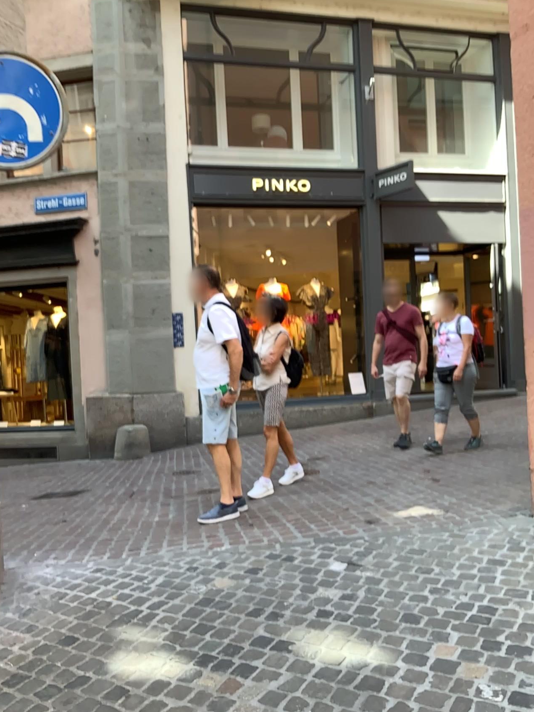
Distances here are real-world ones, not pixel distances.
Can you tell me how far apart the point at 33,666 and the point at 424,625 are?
1613 millimetres

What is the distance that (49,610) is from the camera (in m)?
3.29

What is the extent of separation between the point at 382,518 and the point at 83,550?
1859 mm

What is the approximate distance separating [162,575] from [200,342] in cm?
173

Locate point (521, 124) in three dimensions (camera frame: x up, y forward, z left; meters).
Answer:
(1.33, 3.88, -1.46)

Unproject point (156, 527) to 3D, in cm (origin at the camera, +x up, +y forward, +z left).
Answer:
(-114, 446, 73)

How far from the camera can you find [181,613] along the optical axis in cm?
311

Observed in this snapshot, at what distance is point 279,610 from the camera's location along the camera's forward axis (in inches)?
120

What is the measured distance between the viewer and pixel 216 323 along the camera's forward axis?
4.72 metres

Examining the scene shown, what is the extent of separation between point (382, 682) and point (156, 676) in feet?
2.87

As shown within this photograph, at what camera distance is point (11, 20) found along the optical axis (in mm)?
3811

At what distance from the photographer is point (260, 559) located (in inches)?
145

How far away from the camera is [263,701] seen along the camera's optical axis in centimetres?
238

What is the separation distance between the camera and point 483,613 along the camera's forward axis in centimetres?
282

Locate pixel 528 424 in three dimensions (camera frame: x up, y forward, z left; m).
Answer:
(-0.41, 4.04, -1.57)

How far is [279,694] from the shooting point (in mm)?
2408
